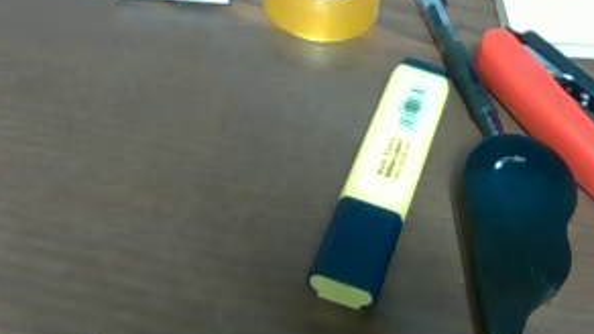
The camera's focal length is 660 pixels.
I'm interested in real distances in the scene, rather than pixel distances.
Distance between the point at (454,68) and the point at (304,251) please
Tell me briefly.
Answer: About 113 mm apart.
Measure the point at (521,5) to the point at (259,263), straight line. Tell me briefly.
Answer: About 183 mm.
From where this photo was taken, how far away is the point at (326,318)? Tell me briefly.
Answer: 225 mm from the camera.
distance camera the point at (192,66)
Tell me briefly.
Answer: Around 290 mm.
